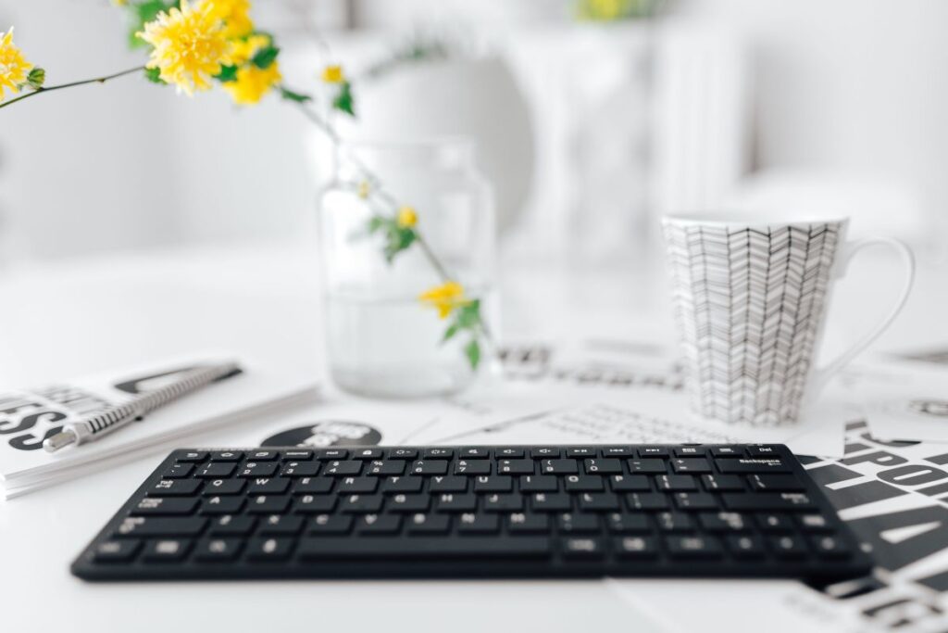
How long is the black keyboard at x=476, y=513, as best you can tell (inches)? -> 11.0 inches.
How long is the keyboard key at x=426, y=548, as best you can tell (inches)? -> 3.6 inches.
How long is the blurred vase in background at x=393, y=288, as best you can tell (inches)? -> 5.5 inches.
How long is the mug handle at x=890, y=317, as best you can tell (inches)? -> 3.3 inches.
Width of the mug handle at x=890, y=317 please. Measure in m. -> 0.034 meters.
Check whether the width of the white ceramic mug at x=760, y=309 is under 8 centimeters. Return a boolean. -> False
